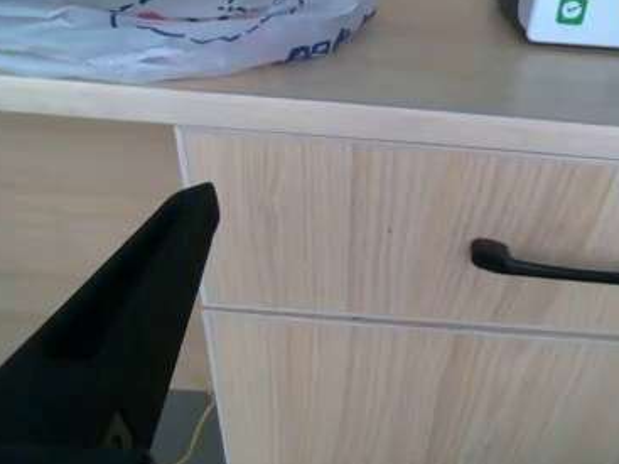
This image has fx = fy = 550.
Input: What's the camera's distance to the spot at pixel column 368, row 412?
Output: 429 millimetres or so.
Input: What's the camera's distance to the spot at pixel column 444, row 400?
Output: 409 millimetres or so.
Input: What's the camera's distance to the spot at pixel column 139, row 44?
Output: 264 millimetres or so.
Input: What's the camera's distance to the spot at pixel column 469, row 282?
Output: 331 millimetres or so.
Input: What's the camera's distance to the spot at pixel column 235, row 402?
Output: 439 millimetres or so.
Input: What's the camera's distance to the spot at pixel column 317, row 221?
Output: 315 millimetres or so.
